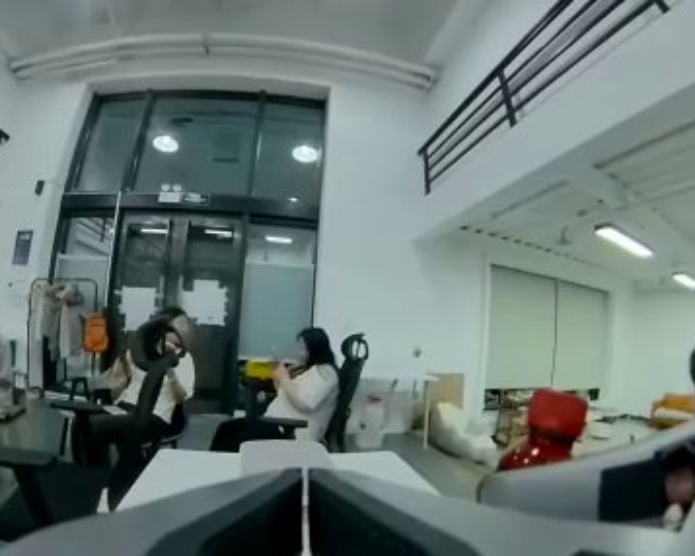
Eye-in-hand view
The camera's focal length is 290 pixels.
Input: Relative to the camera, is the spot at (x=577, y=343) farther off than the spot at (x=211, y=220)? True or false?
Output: True.
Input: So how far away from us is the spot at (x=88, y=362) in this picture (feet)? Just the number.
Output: 8.6
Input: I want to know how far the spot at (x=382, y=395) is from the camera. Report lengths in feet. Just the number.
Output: 9.6
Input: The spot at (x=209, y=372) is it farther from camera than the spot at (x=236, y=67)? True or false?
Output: False.
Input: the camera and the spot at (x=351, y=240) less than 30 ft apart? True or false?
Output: True.
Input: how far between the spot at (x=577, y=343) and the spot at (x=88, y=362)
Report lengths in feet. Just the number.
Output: 24.5
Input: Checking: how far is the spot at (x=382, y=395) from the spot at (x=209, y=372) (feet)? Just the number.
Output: 6.6
